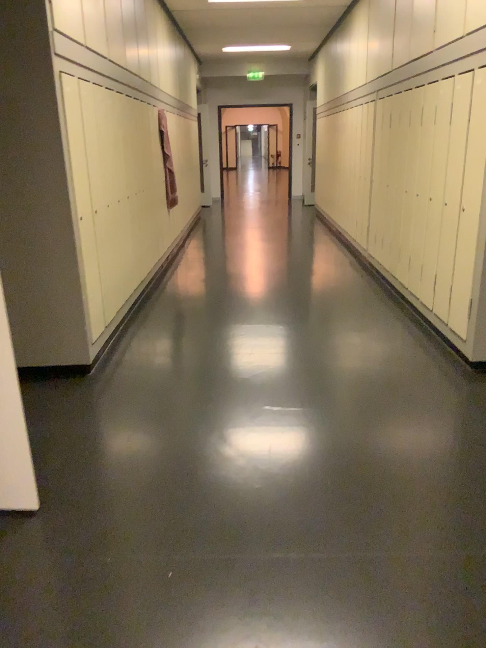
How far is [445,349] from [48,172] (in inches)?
108

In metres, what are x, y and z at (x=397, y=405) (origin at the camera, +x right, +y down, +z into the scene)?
(0.85, 0.48, 2.93)

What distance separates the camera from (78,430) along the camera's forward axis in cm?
273

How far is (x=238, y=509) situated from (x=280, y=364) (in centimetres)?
144

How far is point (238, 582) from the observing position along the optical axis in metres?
1.77

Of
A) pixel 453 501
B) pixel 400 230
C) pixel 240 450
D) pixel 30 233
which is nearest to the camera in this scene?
pixel 453 501

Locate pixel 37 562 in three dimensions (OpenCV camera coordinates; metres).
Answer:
(-0.71, 0.86, 1.87)

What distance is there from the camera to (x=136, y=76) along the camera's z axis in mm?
4594

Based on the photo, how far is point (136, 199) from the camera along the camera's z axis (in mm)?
4730

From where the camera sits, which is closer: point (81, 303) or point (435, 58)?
point (81, 303)

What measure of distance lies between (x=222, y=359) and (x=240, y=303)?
1.21 meters

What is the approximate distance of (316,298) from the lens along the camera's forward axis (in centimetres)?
480

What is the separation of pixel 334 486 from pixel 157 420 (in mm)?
1028

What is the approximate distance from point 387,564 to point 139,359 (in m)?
2.21

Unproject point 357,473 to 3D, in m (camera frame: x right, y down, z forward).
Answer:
(0.50, 0.68, 2.34)

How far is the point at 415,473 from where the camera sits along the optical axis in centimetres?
233

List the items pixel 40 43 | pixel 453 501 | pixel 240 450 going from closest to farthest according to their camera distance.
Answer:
pixel 453 501 → pixel 240 450 → pixel 40 43

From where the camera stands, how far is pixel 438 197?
3711mm

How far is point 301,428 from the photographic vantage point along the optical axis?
272cm

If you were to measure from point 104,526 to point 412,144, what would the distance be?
366 centimetres

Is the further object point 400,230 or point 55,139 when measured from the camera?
point 400,230

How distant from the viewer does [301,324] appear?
418cm

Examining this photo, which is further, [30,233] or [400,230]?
[400,230]
